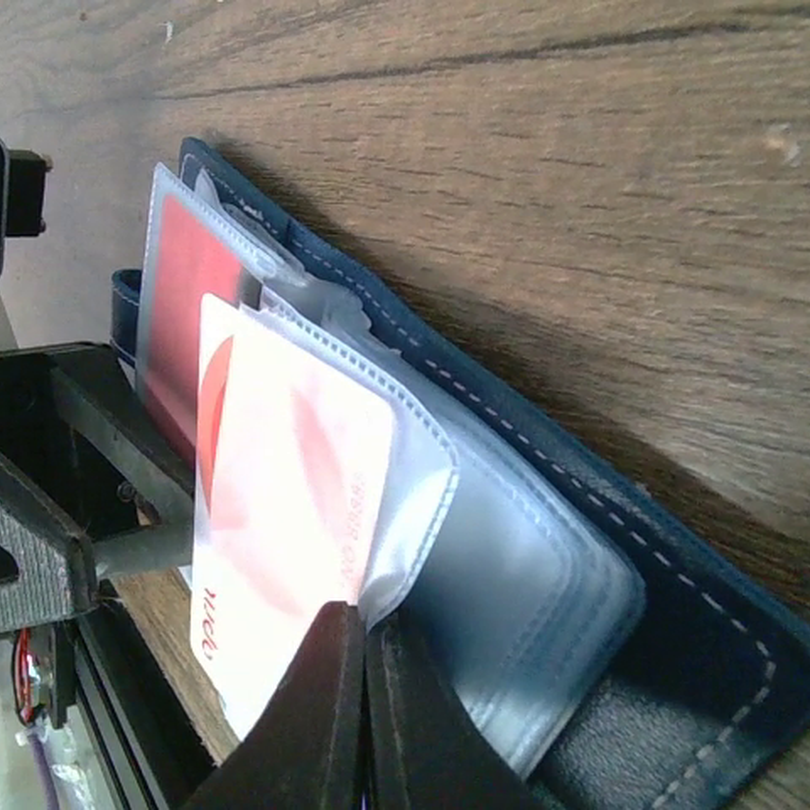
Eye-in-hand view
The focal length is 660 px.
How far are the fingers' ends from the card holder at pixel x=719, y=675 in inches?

~1.8 inches

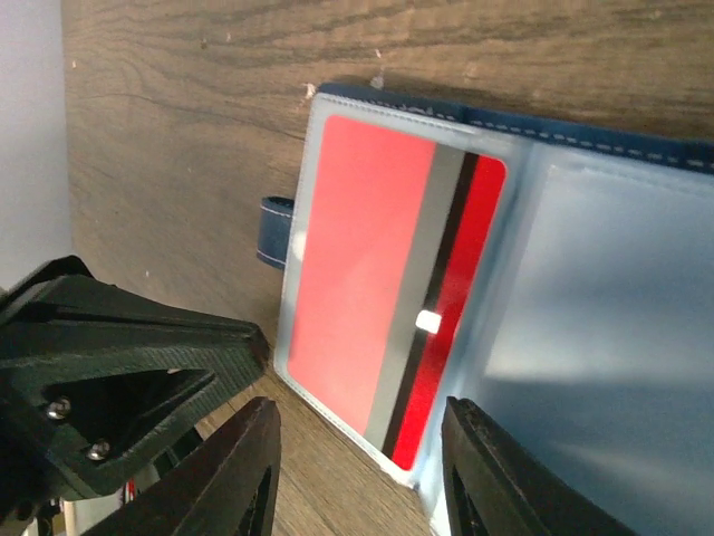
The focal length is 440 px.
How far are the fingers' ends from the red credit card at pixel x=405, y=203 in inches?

~2.0 inches

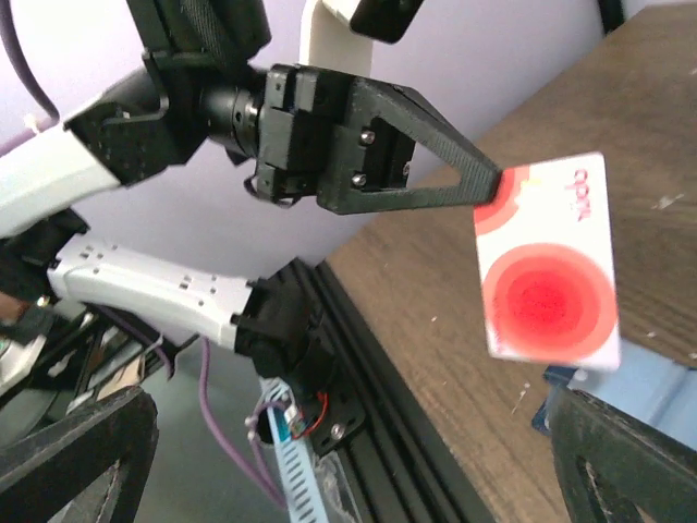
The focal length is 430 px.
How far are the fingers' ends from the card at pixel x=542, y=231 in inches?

~4.9 inches

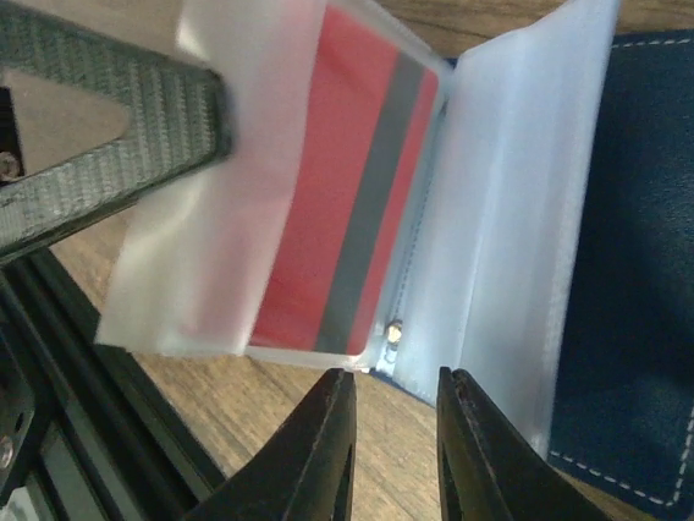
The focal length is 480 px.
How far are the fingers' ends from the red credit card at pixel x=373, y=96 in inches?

~2.8 inches

